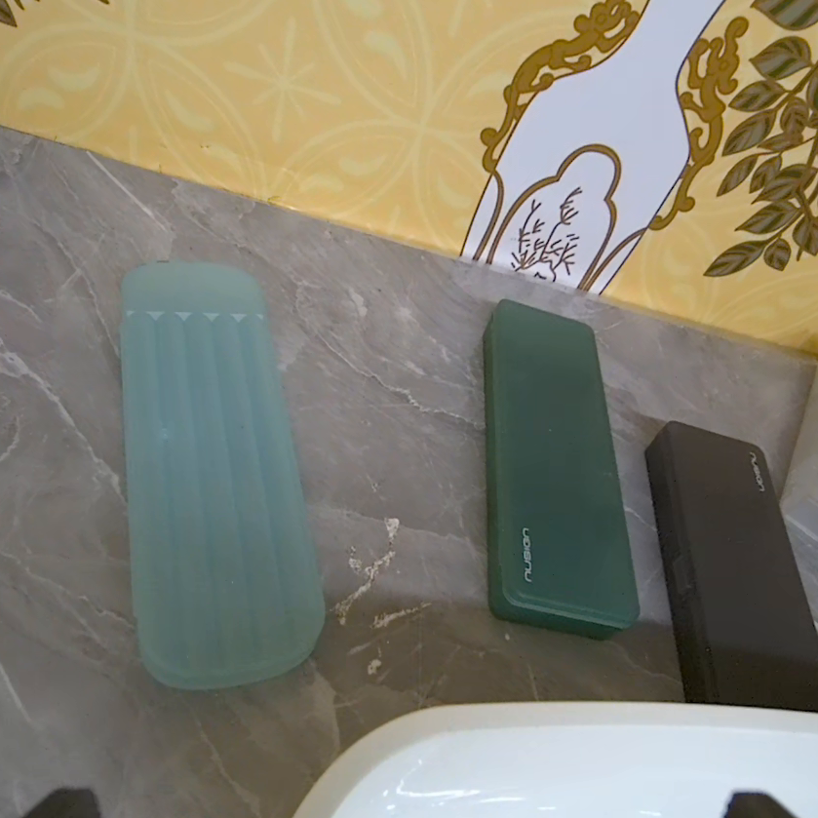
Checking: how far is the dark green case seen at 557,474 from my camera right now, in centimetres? approximately 34.9 cm
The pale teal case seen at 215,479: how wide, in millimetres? approximately 80 mm
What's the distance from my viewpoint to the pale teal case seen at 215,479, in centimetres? approximately 31.1 cm
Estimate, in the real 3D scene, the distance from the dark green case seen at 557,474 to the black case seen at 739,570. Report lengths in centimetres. approximately 10.8 cm
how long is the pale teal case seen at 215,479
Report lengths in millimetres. approximately 214 mm
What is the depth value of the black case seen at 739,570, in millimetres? approximately 348 mm
